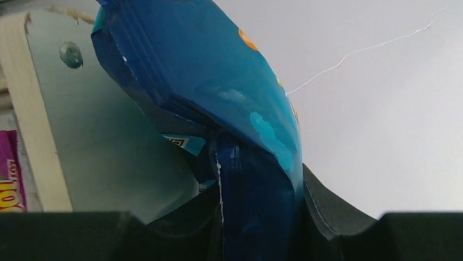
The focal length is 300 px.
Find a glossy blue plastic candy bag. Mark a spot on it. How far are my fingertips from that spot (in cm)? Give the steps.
Where the fingertips would meet: at (270, 164), depth ≈ 14.9 cm
Glossy blue plastic candy bag: at (179, 56), depth ≈ 8.2 cm
Forward = object depth - fingertip depth = 8.2 - 14.9 = -6.7 cm
Right of the fingertips ≈ -2.4 cm
Down from the fingertips ≈ -3.8 cm
Straight-line distance = √(forward² + right² + down²) = √((-6.7)² + (-2.4)² + (-3.8)²) = 8.1 cm
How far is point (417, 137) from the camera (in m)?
0.376
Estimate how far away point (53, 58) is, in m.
0.127
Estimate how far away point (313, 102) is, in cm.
38.8
